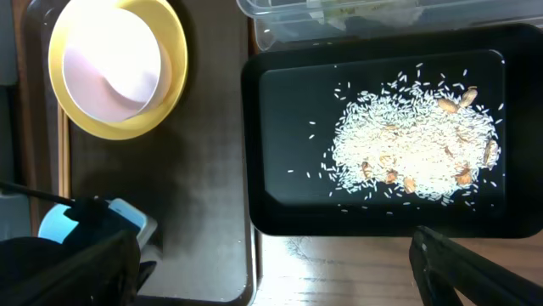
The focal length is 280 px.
the black tray at pixel [291, 79] less than 100 mm from the end effector fingertips
a) No b) Yes
a

Looking at the image, does the yellow plate at pixel [168, 25] sit to the right of the end effector?
a) No b) Yes
a

Determine the lateral and vertical displacement of the end effector required to align it with the white bowl at pixel [115, 60] in the end effector's frame.
a) 191 mm to the left, then 33 mm up b) 191 mm to the left, then 33 mm down c) 191 mm to the right, then 33 mm down d) 191 mm to the right, then 33 mm up
a

How far should I advance the hand so its fingertips are level with the yellow plate at pixel [168, 25]?
a) 408 mm b) 182 mm c) 611 mm d) 272 mm
d

Am I supposed to move up or down in my camera frame to point at the yellow plate at pixel [168, 25]?
a) up b) down
a

So how far away from us is the white bowl at pixel [115, 60] in this picture?
a) 175 mm b) 337 mm c) 91 mm
b

